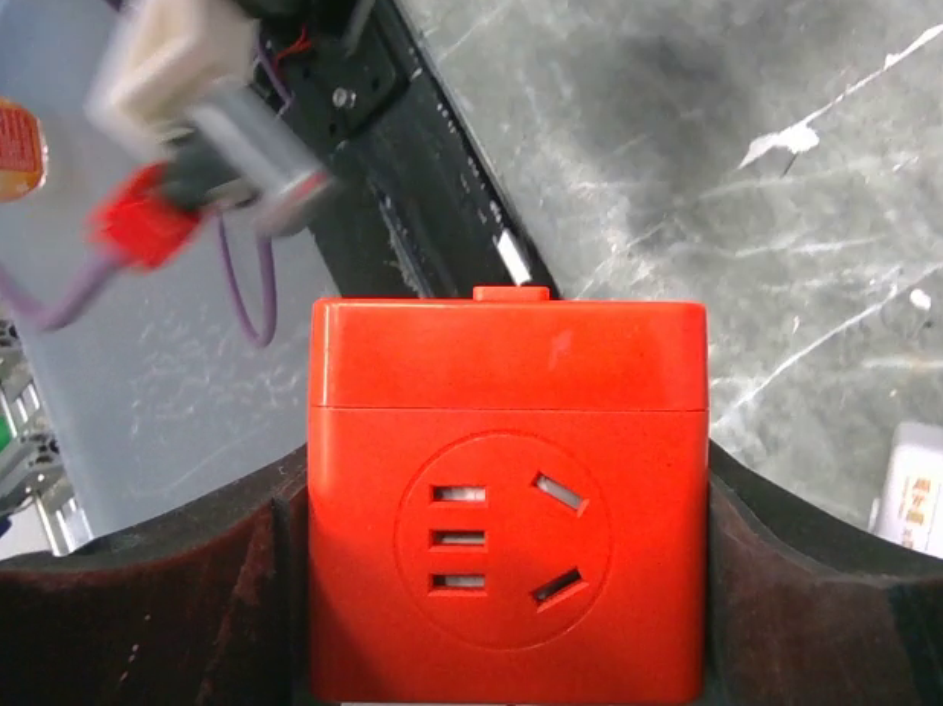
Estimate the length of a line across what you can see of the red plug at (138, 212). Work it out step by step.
Physical span ≈ 1.9 cm
Edge pixels: (117, 191), (176, 252)
Span in pixels = sqrt((176 - 117)^2 + (252 - 191)^2) = 85 px
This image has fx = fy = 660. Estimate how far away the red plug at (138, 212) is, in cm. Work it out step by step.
Depth = focal length * physical span / span in pixels = 660 * 1.9 / 85 = 14.8 cm
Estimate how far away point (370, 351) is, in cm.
9.2
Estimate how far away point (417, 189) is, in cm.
36.8
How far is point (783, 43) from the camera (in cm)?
27.1
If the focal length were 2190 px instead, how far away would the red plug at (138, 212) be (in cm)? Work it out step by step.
Depth = focal length * physical span / span in pixels = 2190 * 1.9 / 85 = 49.0 cm
